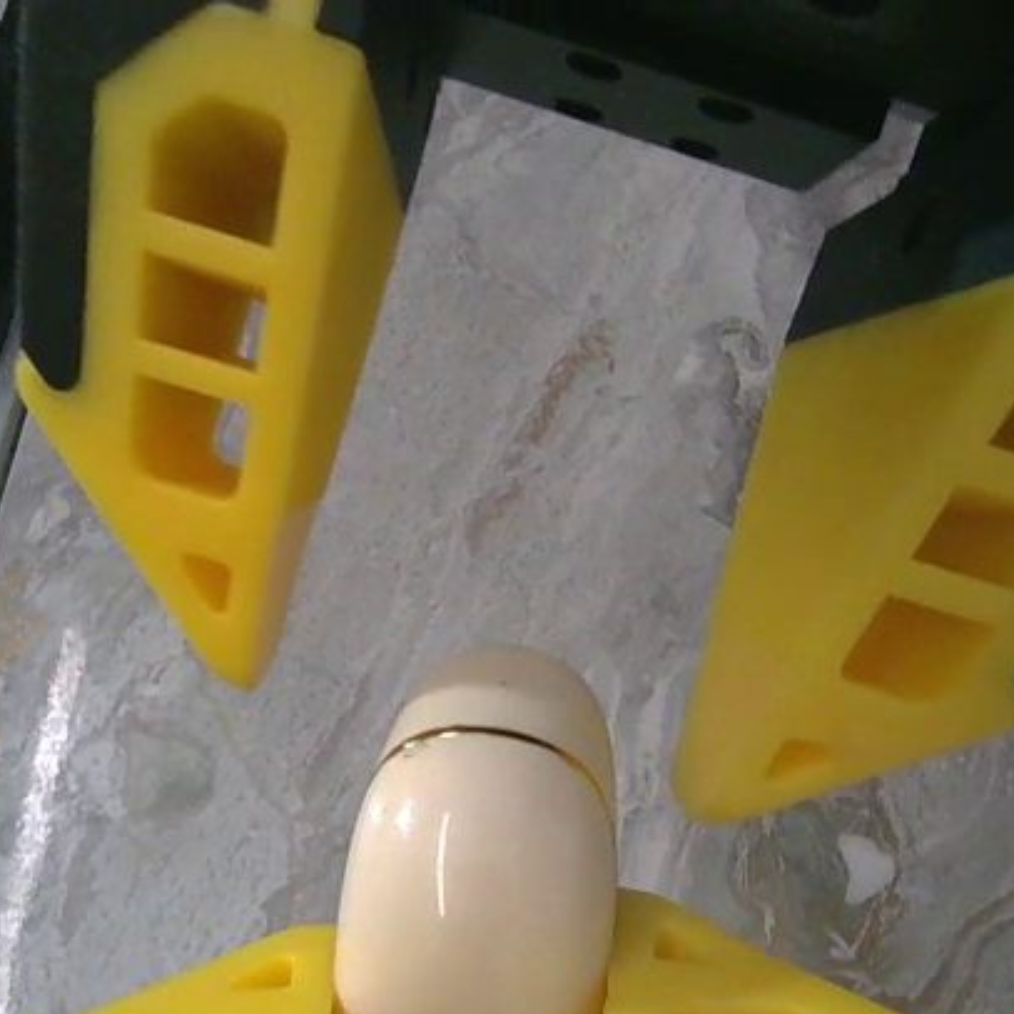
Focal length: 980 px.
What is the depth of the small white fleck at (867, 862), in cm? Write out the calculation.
Physical size ≈ 1.8 cm
Endpoints: (864, 838), (872, 897)
Size in pixels = √((872 − 864)² + (897 − 838)²) = 60 px
Depth = focal length × physical size ÷ size in pixels = 980 × 1.8 ÷ 60 = 29.4 cm
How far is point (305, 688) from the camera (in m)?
0.317
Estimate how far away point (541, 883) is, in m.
0.071
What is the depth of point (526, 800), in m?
0.073
